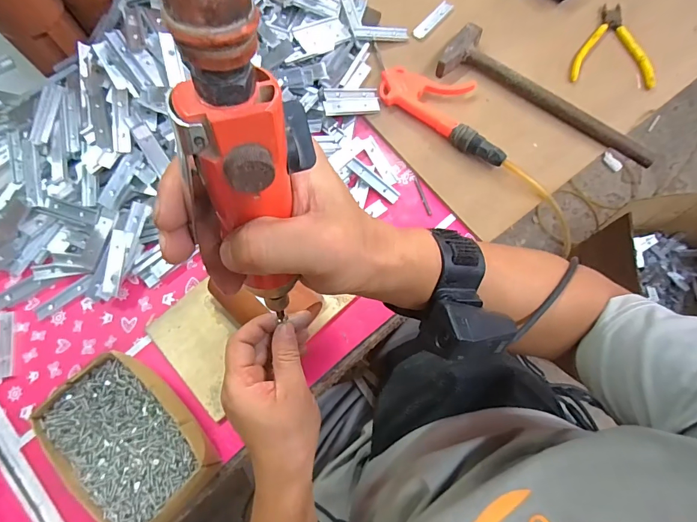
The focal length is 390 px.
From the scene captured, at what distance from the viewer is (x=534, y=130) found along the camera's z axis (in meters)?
0.515

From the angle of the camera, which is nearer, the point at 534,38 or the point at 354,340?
the point at 354,340

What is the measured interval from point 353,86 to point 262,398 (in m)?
0.429

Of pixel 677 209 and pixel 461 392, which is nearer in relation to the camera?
pixel 461 392

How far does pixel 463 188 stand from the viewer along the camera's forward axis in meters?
0.500

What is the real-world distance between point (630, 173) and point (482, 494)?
1.199m

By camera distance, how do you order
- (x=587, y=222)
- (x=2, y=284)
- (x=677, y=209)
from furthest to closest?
(x=587, y=222) > (x=677, y=209) > (x=2, y=284)

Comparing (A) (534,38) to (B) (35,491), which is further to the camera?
(A) (534,38)

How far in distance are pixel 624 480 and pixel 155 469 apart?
0.402 meters

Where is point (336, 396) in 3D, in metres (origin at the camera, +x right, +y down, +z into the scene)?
(-0.018, 0.207, 0.574)

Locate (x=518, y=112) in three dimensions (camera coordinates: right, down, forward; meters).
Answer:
(0.231, -0.201, 0.526)

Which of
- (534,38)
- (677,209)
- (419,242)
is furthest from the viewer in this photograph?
(677,209)

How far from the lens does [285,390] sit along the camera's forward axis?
314 mm

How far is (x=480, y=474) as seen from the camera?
32.0 centimetres

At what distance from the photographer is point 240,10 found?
114 millimetres

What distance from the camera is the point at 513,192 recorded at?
1.582ft

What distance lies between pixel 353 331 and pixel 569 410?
29.8 centimetres

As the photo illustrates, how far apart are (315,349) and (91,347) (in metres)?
0.270

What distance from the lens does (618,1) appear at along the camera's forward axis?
1.850 feet

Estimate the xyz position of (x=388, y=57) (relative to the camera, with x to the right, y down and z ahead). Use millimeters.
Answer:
(58, -288, 560)

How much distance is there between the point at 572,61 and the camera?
21.30 inches

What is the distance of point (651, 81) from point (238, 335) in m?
0.618

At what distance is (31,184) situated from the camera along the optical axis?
477mm
